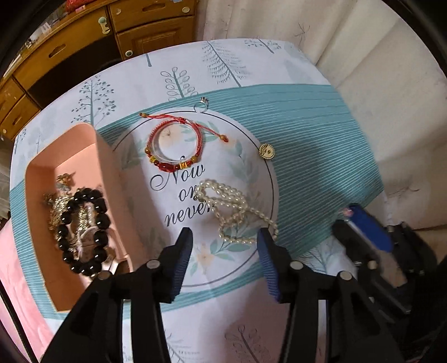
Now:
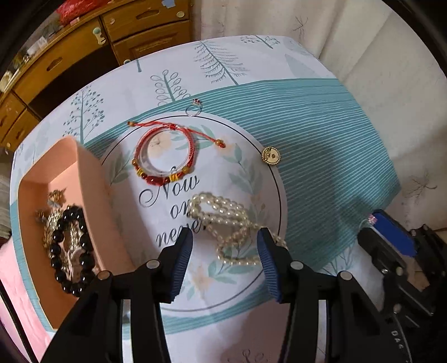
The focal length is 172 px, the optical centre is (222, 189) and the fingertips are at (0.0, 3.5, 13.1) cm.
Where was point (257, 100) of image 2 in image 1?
[257, 102]
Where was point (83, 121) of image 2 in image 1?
[93, 109]
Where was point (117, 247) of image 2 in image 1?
[128, 226]
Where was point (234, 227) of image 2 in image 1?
[234, 210]
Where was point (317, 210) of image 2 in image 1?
[305, 200]
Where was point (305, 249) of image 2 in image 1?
[293, 233]
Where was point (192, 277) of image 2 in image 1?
[196, 254]
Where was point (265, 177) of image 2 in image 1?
[261, 169]
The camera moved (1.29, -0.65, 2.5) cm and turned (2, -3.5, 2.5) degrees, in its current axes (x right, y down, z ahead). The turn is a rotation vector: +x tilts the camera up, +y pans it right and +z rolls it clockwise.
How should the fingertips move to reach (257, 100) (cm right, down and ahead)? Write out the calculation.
Same point in image 1: (257, 102)
Lens distortion: too large to triangulate
Estimated depth ~ 18.4 cm
Right of the camera ~ 4.2 cm
Down from the camera ~ -10.7 cm
Offset = (right, down, depth) - fingertips = (4.2, -10.7, 18.4) - (0.0, 3.5, 13.1) = (4.2, -14.2, 5.3) cm
Would closing now pinch that exact spot? no
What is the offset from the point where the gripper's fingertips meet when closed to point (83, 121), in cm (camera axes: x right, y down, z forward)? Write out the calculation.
Same point in image 1: (93, 109)
Lens distortion: too large to triangulate
Estimated depth ~ 16.3 cm
Right of the camera ~ -19.0 cm
Down from the camera ~ -9.3 cm
Offset = (right, down, depth) - fingertips = (-19.0, -9.3, 16.3) - (0.0, 3.5, 13.1) = (-19.0, -12.8, 3.2) cm
Would closing now pinch that exact spot? no
